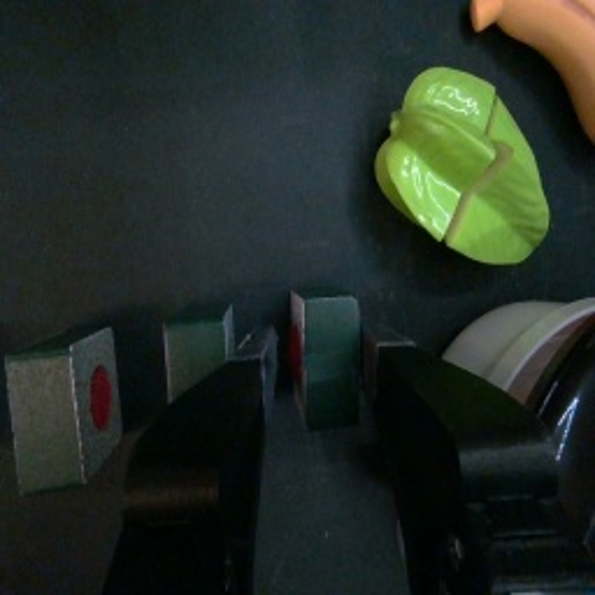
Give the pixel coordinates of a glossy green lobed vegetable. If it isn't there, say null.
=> 470,159
